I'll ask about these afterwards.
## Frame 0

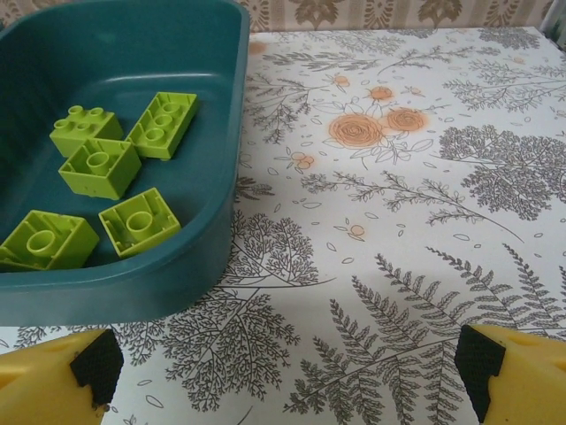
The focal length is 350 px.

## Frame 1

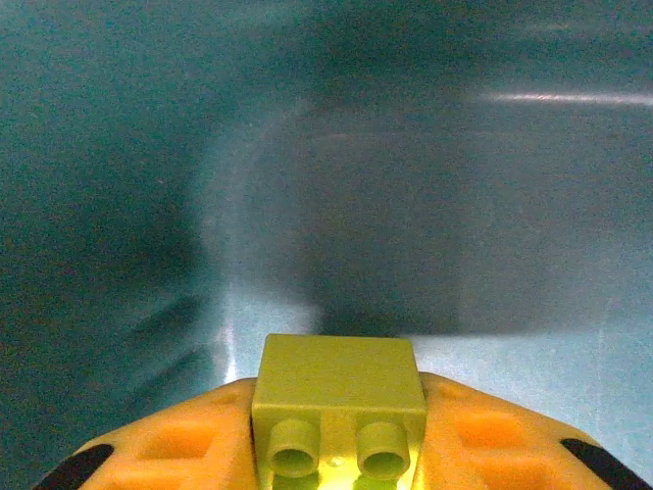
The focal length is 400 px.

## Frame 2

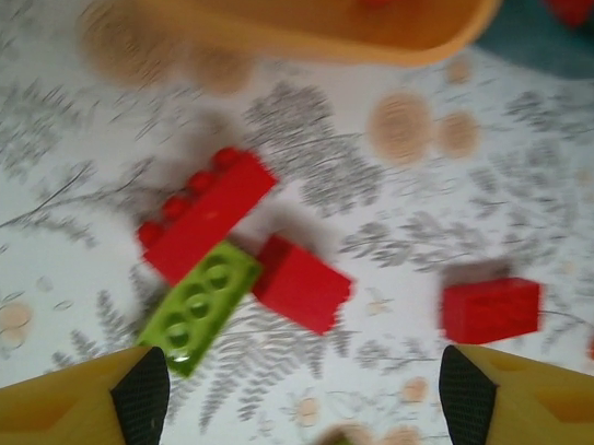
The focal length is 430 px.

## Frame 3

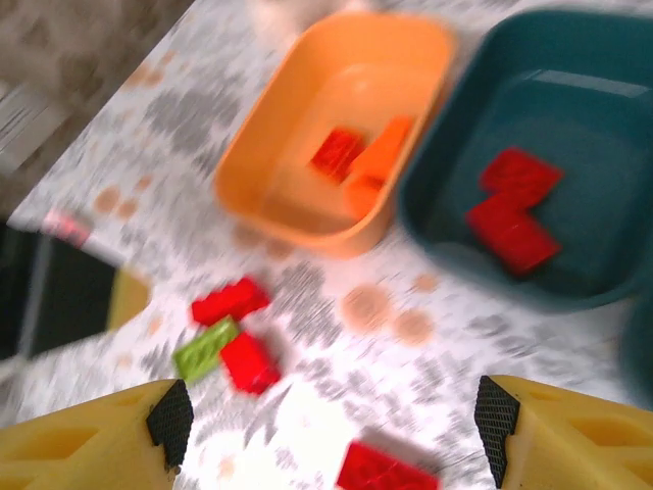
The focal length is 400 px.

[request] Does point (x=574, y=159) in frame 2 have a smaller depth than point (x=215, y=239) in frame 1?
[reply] No
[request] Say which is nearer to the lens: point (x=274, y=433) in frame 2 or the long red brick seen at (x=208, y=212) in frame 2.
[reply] The long red brick seen at (x=208, y=212) in frame 2
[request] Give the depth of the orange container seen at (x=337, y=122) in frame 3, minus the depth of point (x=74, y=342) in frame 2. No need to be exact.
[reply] 23 cm
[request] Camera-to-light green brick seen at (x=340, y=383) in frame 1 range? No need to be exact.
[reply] About 8 cm
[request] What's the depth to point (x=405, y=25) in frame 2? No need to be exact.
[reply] About 20 cm
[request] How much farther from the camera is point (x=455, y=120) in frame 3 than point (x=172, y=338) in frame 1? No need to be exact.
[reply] 22 cm
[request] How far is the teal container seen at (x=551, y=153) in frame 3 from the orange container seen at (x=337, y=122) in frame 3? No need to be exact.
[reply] About 21 cm
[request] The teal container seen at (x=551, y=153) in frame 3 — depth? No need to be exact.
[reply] About 34 cm
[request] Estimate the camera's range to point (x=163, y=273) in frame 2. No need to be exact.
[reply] About 17 cm
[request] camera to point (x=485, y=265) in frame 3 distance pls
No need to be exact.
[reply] About 32 cm
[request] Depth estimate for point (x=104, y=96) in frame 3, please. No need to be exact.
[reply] About 64 cm
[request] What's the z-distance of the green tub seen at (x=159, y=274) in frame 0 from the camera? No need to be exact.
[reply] About 13 cm
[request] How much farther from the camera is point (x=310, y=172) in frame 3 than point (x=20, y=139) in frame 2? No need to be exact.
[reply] 23 cm
